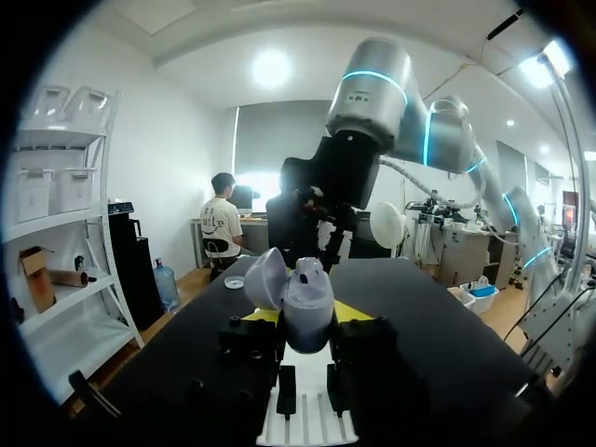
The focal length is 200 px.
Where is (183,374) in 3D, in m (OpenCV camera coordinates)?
(-0.180, 0.215, 0.182)

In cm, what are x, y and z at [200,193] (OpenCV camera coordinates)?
(-147.5, -48.1, 241.3)

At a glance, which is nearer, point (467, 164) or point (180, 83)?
point (467, 164)

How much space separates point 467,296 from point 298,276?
162.1cm

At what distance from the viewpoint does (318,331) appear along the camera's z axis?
0.089 metres

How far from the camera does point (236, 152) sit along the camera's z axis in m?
2.788

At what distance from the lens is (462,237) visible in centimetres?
141.5

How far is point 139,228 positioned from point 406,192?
3.273m

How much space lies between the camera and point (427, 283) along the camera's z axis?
48.9 centimetres

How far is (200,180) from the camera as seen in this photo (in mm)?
2385

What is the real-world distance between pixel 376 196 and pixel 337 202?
2.715 meters

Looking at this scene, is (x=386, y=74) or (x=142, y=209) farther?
(x=142, y=209)

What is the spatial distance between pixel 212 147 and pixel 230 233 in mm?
1766

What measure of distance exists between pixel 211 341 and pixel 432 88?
311.3 centimetres

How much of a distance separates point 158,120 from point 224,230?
4.976 ft

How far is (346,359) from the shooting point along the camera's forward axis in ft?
0.216

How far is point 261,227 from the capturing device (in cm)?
227.1

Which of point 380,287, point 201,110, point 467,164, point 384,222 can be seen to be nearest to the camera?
point 467,164

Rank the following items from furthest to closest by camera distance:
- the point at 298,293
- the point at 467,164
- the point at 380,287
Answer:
the point at 380,287, the point at 467,164, the point at 298,293

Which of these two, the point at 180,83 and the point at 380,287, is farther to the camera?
the point at 180,83

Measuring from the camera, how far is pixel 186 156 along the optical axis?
80.29 inches

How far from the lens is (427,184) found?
2.543 m

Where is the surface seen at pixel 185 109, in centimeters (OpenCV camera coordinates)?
(-156.7, -153.3, 183.3)
